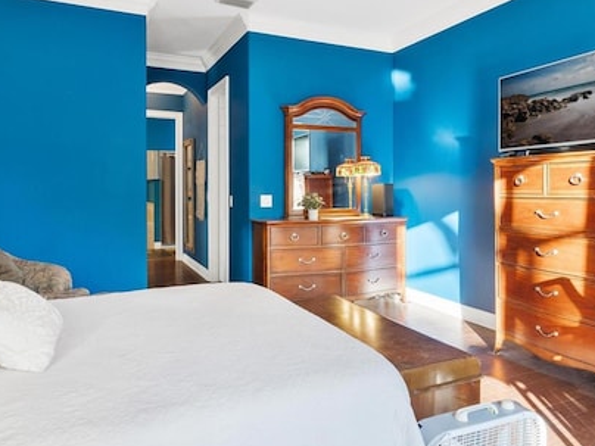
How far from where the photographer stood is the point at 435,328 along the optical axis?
364 centimetres

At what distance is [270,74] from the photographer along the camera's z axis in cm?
409

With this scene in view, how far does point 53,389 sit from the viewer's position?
117 cm

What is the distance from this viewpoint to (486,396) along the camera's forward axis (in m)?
2.47

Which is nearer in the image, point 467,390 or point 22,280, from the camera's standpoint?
point 467,390

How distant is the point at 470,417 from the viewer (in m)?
1.33

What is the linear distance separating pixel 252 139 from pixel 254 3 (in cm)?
121

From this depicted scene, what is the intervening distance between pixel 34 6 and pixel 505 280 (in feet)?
13.5

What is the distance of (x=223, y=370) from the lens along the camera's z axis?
1.25 m

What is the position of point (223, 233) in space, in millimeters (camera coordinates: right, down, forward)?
(-850, 105, 4988)

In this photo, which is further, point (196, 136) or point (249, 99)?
point (196, 136)

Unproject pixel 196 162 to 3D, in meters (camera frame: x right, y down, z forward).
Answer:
(-1.41, -0.86, 6.02)

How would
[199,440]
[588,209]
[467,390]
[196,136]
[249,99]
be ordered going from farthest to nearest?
[196,136], [249,99], [588,209], [467,390], [199,440]

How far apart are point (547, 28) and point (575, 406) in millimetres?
2527

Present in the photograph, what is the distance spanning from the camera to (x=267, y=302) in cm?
198

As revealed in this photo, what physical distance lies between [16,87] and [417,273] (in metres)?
3.87

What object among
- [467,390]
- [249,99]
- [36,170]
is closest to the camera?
[467,390]

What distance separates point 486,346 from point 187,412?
9.25 feet

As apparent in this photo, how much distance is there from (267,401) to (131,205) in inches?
119

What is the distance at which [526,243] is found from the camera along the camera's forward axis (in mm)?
2806

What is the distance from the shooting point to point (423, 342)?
1.72 m

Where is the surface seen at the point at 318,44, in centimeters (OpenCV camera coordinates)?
(22, -183, 427)

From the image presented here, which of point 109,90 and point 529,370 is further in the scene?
point 109,90
